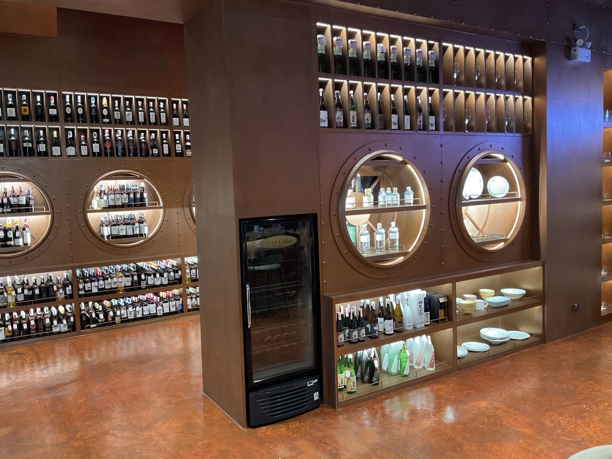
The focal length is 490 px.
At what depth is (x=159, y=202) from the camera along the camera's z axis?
6391 millimetres

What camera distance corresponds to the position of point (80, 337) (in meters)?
5.77

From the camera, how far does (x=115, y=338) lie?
5.68 meters

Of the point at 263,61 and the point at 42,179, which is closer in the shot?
the point at 263,61

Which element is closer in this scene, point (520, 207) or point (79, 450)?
point (79, 450)

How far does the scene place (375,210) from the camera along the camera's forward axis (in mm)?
3986

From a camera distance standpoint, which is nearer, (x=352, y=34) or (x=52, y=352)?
(x=352, y=34)

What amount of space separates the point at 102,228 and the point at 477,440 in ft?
16.3

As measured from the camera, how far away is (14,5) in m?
4.64

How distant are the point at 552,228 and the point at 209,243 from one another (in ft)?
11.2

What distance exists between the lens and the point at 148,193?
6453 millimetres

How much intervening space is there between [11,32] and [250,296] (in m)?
4.35

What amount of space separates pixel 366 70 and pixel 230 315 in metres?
2.21

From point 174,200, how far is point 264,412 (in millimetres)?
3776

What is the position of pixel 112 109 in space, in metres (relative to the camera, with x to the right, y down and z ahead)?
(-2.39, -1.48, 6.09)

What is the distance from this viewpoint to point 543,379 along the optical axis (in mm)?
4016

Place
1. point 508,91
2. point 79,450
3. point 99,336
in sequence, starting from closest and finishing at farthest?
point 79,450 → point 508,91 → point 99,336

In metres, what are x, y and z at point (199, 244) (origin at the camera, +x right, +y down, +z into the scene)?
(-0.82, 0.12, 3.83)

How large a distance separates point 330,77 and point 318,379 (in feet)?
7.44

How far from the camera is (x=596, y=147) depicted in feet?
17.3

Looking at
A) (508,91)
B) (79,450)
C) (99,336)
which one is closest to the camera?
(79,450)

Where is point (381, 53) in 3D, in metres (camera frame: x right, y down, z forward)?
(0.62, -1.45, 4.05)

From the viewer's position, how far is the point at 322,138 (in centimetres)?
367
